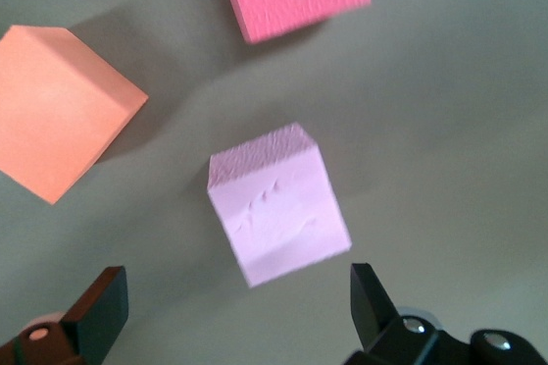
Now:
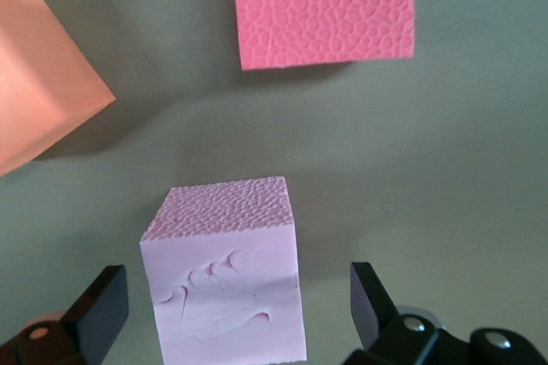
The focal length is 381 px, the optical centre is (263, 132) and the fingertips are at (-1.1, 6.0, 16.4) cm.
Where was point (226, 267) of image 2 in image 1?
[275, 193]
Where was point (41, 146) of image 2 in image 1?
[107, 144]
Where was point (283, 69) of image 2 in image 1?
[279, 35]
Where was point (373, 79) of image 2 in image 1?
[346, 28]
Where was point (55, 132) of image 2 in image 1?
[119, 128]
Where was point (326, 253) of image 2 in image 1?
[345, 177]
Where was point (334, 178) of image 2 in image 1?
[336, 113]
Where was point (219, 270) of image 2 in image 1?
[270, 196]
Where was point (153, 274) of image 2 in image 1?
[224, 212]
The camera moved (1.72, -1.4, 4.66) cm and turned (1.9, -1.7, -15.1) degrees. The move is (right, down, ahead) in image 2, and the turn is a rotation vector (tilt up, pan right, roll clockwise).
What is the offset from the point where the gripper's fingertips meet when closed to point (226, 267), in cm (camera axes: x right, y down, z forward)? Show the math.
Match in image 1: (275, 193)
Lens distortion: small
Corrected for the turn = (275, 193) rotated by (-1.9, 1.7, 15.1) degrees = (268, 208)
Parallax in y = 208 - 267 = -59 px
Pixels from centre = 208 - 132 = 76 px
Depth = (focal length * move down - pixels from centre * move ahead) / parallax = (381 * (-1.4) - 76 * 4.66) / (-59) = (-533.4 - 354.16) / (-59) = -887.56 / (-59) = 15.0 cm
Right of the camera = (x - centre x) * depth / focal length = (226 - 263) * 15.0 / 381 = -1.5 cm
Down from the camera = (y - centre y) * depth / focal length = (267 - 132) * 15.0 / 381 = 5.3 cm
From the fingertips = (right, down, depth) - fingertips = (-1.5, 5.3, 15.0) - (-1.1, 6.0, 16.4) = (-0.4, -0.7, -1.4) cm
Would the fingertips close on that exact spot? yes
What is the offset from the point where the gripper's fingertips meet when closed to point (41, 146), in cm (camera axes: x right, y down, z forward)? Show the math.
Match in image 1: (107, 144)
Lens distortion: small
Corrected for the turn = (107, 144) rotated by (-1.9, 1.7, 15.1) degrees = (121, 117)
Parallax in x = 121 - 41 = 80 px
Pixels from centre = 121 - 263 = -142 px
Depth = (focal length * move right - pixels from centre * move ahead) / parallax = (381 * 1.72 - (-142) * 4.66) / 80 = (655.32 - (-661.72)) / 80 = 1317.04 / 80 = 16.5 cm
Right of the camera = (x - centre x) * depth / focal length = (41 - 263) * 16.5 / 381 = -9.6 cm
Down from the camera = (y - centre y) * depth / focal length = (146 - 132) * 16.5 / 381 = 0.6 cm
From the fingertips = (right, down, depth) - fingertips = (-9.6, 0.6, 16.5) - (-1.1, 6.0, 16.4) = (-8.5, -5.4, 0.1) cm
Would the fingertips close on that exact spot? no
